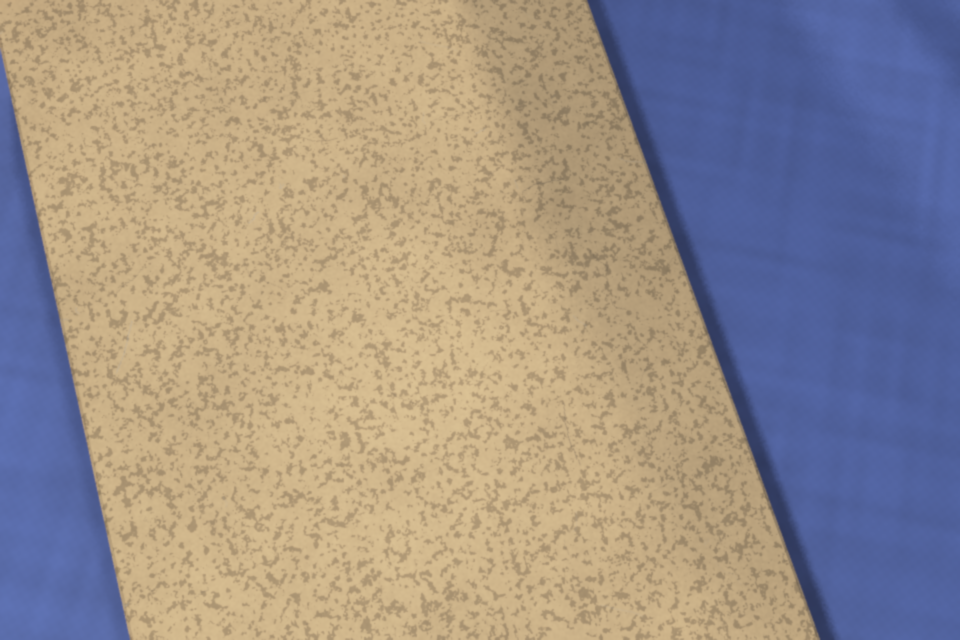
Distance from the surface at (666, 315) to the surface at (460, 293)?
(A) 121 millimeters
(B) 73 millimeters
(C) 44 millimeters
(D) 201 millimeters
(C) 44 millimeters
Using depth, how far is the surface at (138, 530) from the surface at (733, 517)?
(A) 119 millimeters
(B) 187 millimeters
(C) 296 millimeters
(A) 119 millimeters
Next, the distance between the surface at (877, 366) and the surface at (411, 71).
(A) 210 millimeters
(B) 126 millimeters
(B) 126 millimeters
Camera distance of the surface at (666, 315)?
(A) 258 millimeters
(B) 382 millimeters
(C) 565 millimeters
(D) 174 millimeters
(A) 258 millimeters
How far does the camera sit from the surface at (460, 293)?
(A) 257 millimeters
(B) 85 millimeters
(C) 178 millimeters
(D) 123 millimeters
(A) 257 millimeters
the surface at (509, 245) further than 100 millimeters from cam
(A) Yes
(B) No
(A) Yes
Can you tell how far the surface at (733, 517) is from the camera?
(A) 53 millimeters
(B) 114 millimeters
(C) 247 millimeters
(C) 247 millimeters
